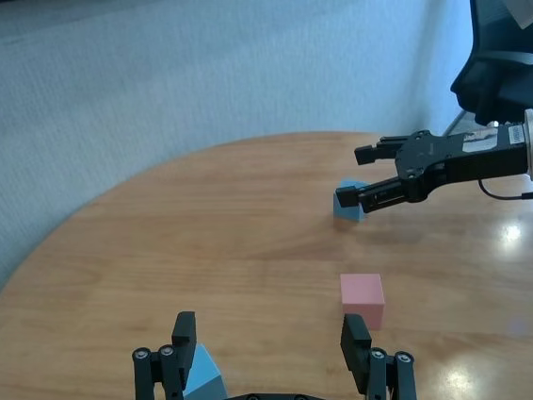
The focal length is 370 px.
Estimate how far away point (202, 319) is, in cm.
31.5
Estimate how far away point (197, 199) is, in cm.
47.4
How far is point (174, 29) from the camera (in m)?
0.540
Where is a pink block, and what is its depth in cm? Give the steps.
Location: (360, 288)
Edge pixels: (342, 301), (384, 301)
Span in pixels = 384 − 342 = 42 px
Physical span ≈ 3.0 cm
Distance = focal length × physical span / span in pixels = 370 × 3.0 / 42 = 26.4 cm
